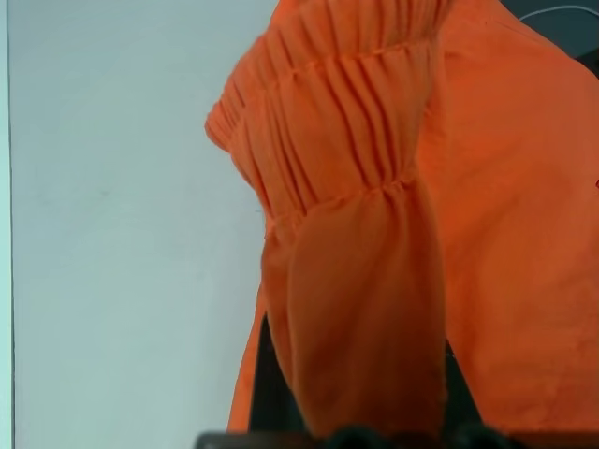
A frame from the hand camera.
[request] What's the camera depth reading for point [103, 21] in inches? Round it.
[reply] 13 in
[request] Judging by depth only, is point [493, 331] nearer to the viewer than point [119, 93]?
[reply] yes
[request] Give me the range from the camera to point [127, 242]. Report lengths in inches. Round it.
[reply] 9 in
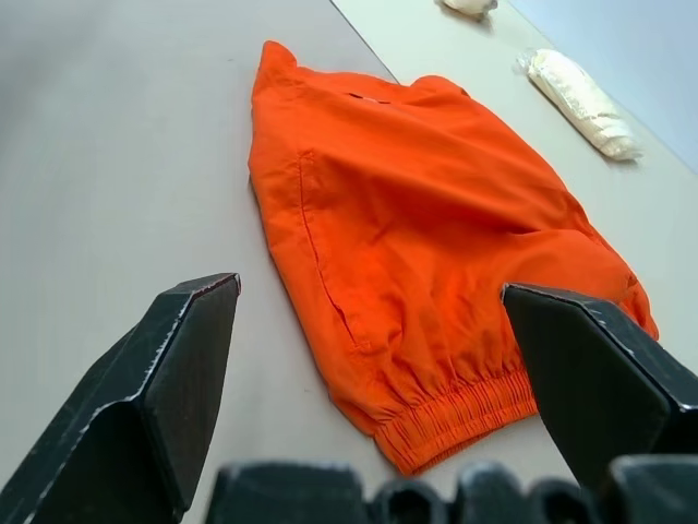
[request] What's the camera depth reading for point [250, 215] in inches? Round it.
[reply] 11 in
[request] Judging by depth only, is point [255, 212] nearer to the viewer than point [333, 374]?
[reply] no
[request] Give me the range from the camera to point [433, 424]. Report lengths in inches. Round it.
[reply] 9 in
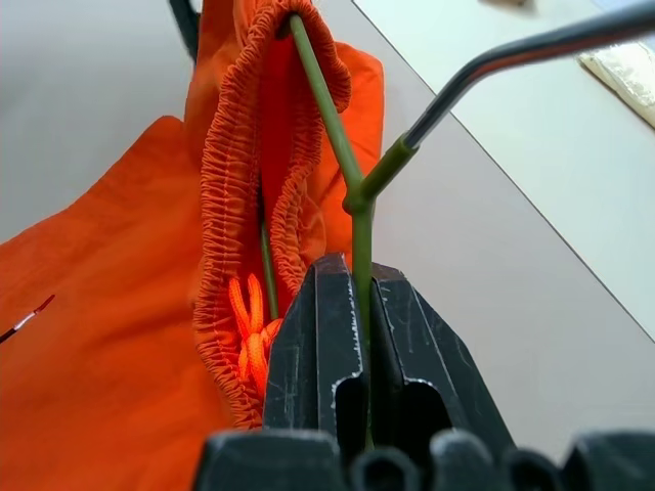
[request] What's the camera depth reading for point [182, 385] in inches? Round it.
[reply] 8 in
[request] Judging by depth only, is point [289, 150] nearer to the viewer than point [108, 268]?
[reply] yes
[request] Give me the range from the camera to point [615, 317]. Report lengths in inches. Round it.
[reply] 11 in
